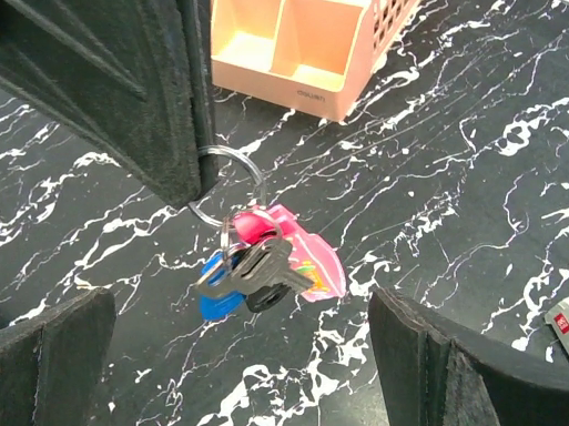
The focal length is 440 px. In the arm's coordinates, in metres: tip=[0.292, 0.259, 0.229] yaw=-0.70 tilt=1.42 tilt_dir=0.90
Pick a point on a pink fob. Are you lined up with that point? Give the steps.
Pink fob: at (314, 259)
Where the gripper would land, going straight down: (241, 295)
Error right in the picture: about 0.025 m
Error up in the picture: about 0.016 m
Picture right, in the arm's axes = (cos(yaw), sin(yaw)) = (cos(-0.70), sin(-0.70)) = (0.765, -0.644)
Picture up, in the arm's axes = (-sin(yaw), cos(yaw)) = (0.644, 0.765)
Move = error right * picture right + error up * picture up = 0.025 * (0.765, -0.644) + 0.016 * (0.644, 0.765) = (0.029, -0.004) m
Goal = tip + move = (0.292, 0.259) + (0.029, -0.004) = (0.321, 0.255) m
Distance to move = sqrt(0.029^2 + (-0.004)^2) = 0.029 m
Lined up (within 0.02 m)? 0.029 >= 0.02, so no
